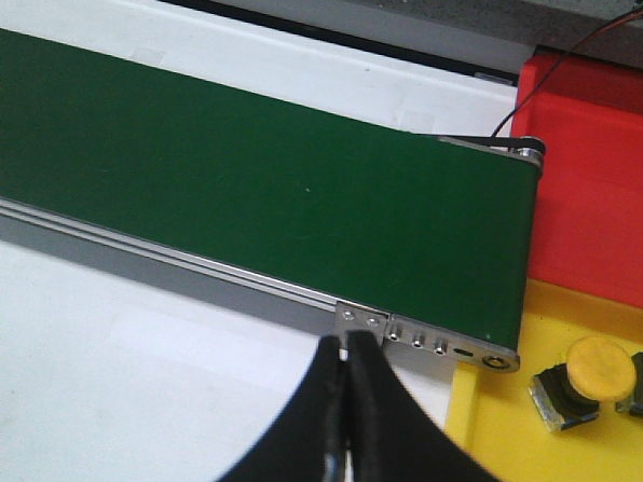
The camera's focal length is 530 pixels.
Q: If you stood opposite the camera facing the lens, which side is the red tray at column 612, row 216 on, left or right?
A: left
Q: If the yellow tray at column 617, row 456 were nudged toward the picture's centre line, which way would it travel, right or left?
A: left
